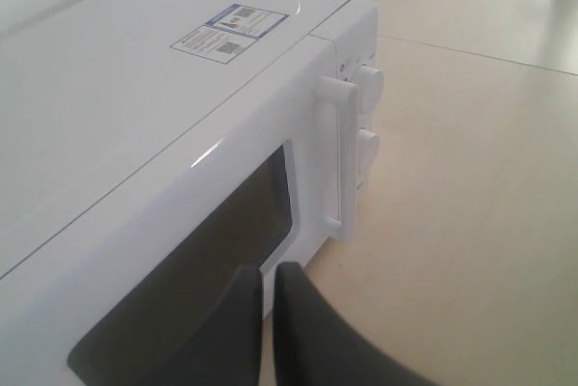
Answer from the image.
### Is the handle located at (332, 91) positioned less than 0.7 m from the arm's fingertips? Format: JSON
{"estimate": true}

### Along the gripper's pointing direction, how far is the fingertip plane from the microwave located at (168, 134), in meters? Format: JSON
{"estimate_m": 0.216}

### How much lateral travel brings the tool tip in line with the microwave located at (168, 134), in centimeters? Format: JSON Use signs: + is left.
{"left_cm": 7.0}

